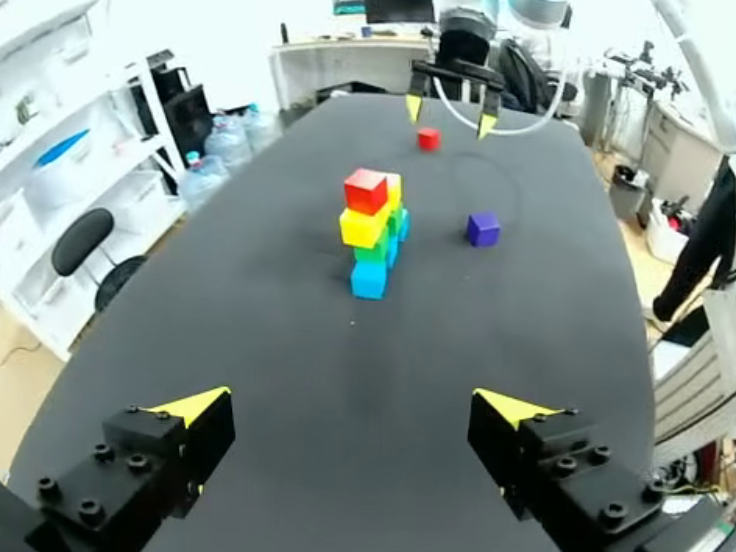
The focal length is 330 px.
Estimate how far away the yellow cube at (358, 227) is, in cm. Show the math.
True size: about 4.2 cm
Edges: (342, 231), (385, 223)
Apparent size = sqrt((385 - 342)^2 + (231 - 223)^2) = 44 px
Depth = focal length * true size / apparent size = 330 * 4.2 / 44 = 31.5 cm
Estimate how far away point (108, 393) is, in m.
0.289
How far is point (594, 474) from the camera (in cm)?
4.6
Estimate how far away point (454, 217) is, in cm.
43.4
